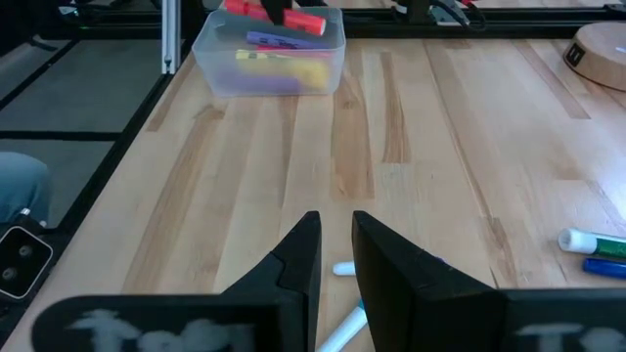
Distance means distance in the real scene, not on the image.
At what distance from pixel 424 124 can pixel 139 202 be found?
319 mm

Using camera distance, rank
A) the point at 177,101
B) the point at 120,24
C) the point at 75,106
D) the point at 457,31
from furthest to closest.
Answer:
the point at 75,106
the point at 120,24
the point at 457,31
the point at 177,101

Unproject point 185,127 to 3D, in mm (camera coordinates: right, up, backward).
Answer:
(-150, 58, -382)

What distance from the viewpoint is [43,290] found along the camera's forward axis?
0.252 m

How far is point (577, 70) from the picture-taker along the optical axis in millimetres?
431

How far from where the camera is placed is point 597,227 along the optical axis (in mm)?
276

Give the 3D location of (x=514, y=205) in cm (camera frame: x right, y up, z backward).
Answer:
(18.9, -2.8, -29.3)

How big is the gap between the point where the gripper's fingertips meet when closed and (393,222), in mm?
189

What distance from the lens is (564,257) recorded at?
0.847ft

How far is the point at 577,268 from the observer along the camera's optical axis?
0.252m

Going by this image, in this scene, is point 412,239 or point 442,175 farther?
point 442,175

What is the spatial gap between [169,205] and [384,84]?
1.005 ft

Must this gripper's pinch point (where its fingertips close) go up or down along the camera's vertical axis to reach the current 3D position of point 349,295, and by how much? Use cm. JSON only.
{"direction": "down", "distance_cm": 7.3}

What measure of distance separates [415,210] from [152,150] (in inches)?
11.33

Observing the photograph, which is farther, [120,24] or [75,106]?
[75,106]

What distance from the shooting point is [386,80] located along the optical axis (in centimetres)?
43.6

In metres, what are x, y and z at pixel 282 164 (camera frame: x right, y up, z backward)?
(-0.030, 0.012, -0.337)

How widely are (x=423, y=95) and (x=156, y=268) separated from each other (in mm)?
359

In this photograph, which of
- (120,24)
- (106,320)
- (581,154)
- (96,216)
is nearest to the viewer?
(106,320)

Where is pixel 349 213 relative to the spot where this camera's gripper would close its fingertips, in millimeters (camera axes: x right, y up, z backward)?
(25, -16, -184)

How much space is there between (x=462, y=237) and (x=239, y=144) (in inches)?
9.61

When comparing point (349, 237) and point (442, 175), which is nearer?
point (349, 237)

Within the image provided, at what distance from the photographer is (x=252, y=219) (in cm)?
29.2

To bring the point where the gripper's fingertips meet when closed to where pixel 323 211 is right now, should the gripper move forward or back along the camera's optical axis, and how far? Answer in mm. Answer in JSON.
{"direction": "forward", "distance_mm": 187}

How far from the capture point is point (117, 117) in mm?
1676

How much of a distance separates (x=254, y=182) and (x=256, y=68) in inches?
5.90

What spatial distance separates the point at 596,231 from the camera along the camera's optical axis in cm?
27.3
